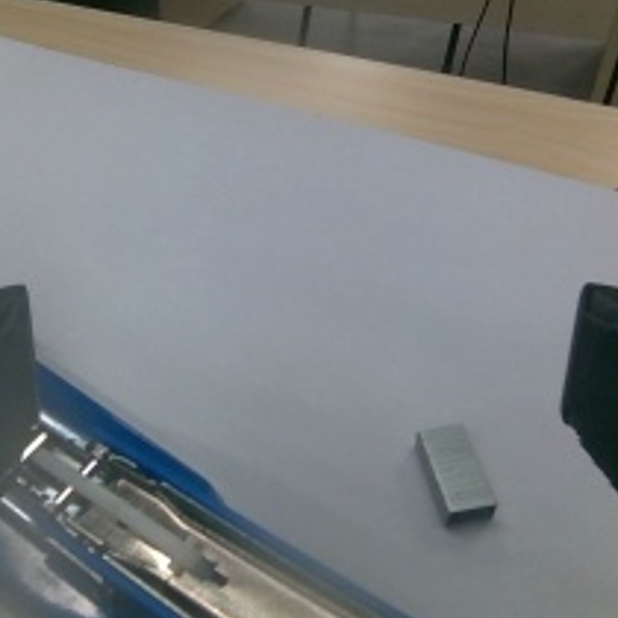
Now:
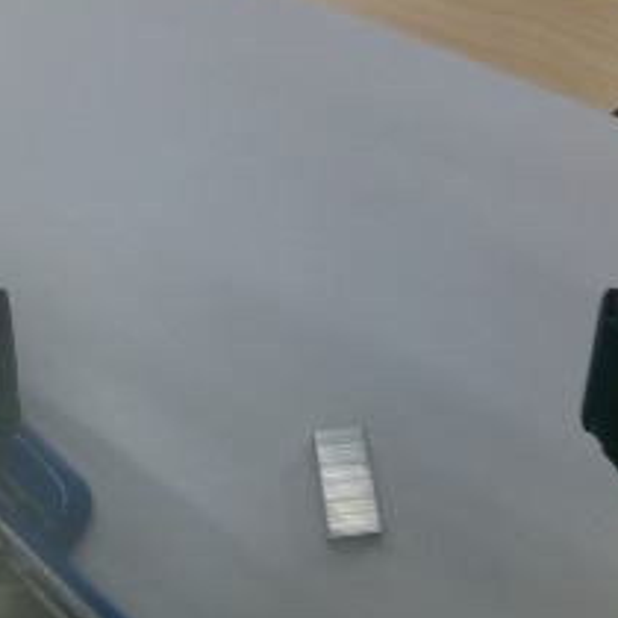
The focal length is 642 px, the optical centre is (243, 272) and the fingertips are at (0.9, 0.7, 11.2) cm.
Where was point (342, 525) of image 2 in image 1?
[459, 502]
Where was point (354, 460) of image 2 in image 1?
[458, 450]
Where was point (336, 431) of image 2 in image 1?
[438, 428]
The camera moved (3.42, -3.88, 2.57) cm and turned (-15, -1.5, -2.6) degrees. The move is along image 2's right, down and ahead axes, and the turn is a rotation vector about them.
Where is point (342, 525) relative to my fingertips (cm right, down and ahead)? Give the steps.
In image 1: (459, 502)
Lens distortion: small
Corrected for the turn = (459, 502) rotated by (15, 1.5, 2.6) degrees = (458, 335)
Parallax in y = 335 - 525 = -190 px
Pixels from centre = 335 - 272 = 63 px
Depth = (focal length × move down - pixels from centre × move ahead) / parallax = (642 × (-3.88) - 63 × 2.57) / (-190) = (-2490.96 - 161.91) / (-190) = -2652.87 / (-190) = 14.0 cm
Right of the camera = (x - centre x) × depth / focal length = (342 - 243) × 14.0 / 642 = 2.2 cm
Down from the camera = (y - centre y) × depth / focal length = (525 - 272) × 14.0 / 642 = 5.5 cm
From the fingertips = (right, down, depth) - fingertips = (2.2, 5.5, 14.0) - (0.9, 0.7, 11.2) = (1.3, 4.8, 2.8) cm
Would closing now pinch that exact spot? no
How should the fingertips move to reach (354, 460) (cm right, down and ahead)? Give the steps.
In image 1: (458, 450)
Lens distortion: small
Corrected for the turn = (458, 450) rotated by (15, 1.5, 2.6) degrees = (464, 288)
Parallax in y = 288 - 460 = -172 px
Pixels from centre = 288 - 272 = 16 px
Depth = (focal length × move down - pixels from centre × move ahead) / parallax = (642 × (-3.88) - 16 × 2.57) / (-172) = (-2490.96 - 41.12) / (-172) = -2532.08 / (-172) = 14.7 cm
Right of the camera = (x - centre x) × depth / focal length = (354 - 243) × 14.7 / 642 = 2.5 cm
Down from the camera = (y - centre y) × depth / focal length = (460 - 272) × 14.7 / 642 = 4.3 cm
From the fingertips = (right, down, depth) - fingertips = (2.5, 4.3, 14.7) - (0.9, 0.7, 11.2) = (1.6, 3.6, 3.5) cm
Would closing now pinch that exact spot? no
